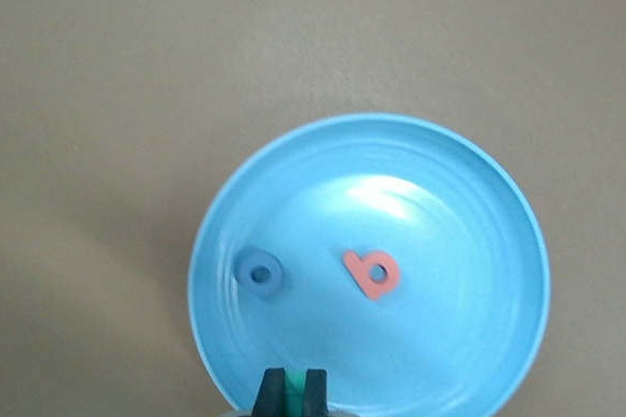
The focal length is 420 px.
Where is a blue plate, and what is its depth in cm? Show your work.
Position in the image: (427, 344)
Endpoints: (197, 238), (547, 306)
Apparent span = √((547 - 197)² + (306 - 238)²) = 357 px
Real span ≈ 19.6 cm
Distance from the camera = focal length × real span / apparent span = 420 × 19.6 / 357 = 23.1 cm
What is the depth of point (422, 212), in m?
0.244
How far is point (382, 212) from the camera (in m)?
0.244
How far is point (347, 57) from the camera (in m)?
0.237
